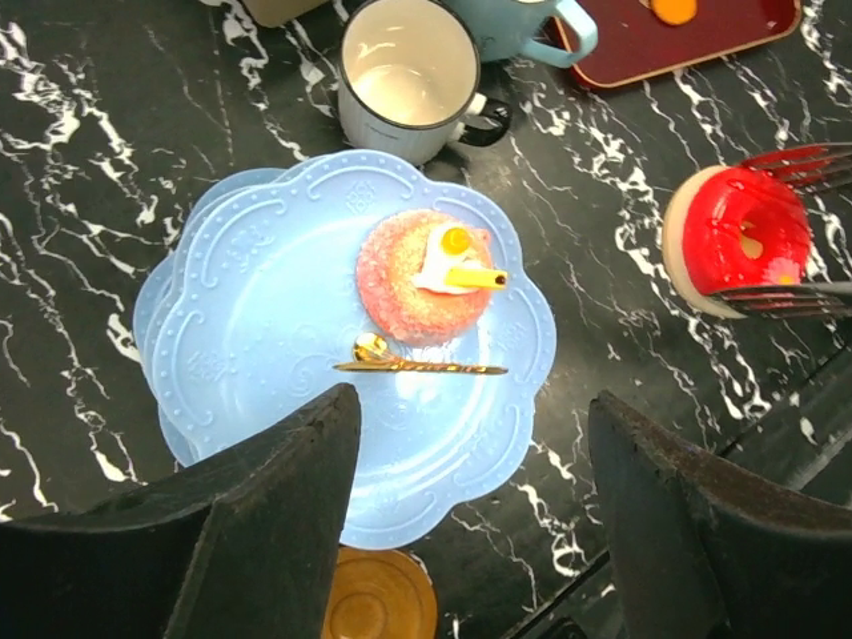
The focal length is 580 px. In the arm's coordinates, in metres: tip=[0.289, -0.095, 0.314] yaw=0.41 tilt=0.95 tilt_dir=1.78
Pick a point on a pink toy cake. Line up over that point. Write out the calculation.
Pink toy cake: pixel (418, 313)
Going straight down, the gripper lands at: (415, 378)
Offset right in the image ≈ -0.003 m
Offset up in the image ≈ 0.025 m
Image right, in the arm's axes = (cos(yaw), sin(yaw)) = (cos(0.41), sin(0.41)) = (0.917, 0.399)
Image up, in the arm's axes = (-sin(yaw), cos(yaw)) = (-0.399, 0.917)
Move = offset right × image right + offset up × image up = -0.003 × (0.917, 0.399) + 0.025 × (-0.399, 0.917) = (-0.013, 0.022) m
New position = tip + move = (0.289, -0.095) + (-0.013, 0.022) = (0.276, -0.073) m
Distance to move = √((-0.013)² + 0.022²) = 0.026 m
Lined up already (within 0.02 m)? 0.026 ≥ 0.02, so no
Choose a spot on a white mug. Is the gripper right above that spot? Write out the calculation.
White mug: pixel (406, 56)
Going straight down, the gripper lands at: (415, 378)
Offset right in the image ≈ 0.011 m
Offset up in the image ≈ 0.196 m
Image right, in the arm's axes = (cos(yaw), sin(yaw)) = (cos(0.41), sin(0.41)) = (0.917, 0.399)
Image up, in the arm's axes = (-sin(yaw), cos(yaw)) = (-0.399, 0.917)
Move = offset right × image right + offset up × image up = 0.011 × (0.917, 0.399) + 0.196 × (-0.399, 0.917) = (-0.068, 0.184) m
New position = tip + move = (0.289, -0.095) + (-0.068, 0.184) = (0.221, 0.089) m
Distance to move = √((-0.068)² + 0.184²) = 0.196 m
Lined up (within 0.02 m)? 0.196 ≥ 0.02, so no
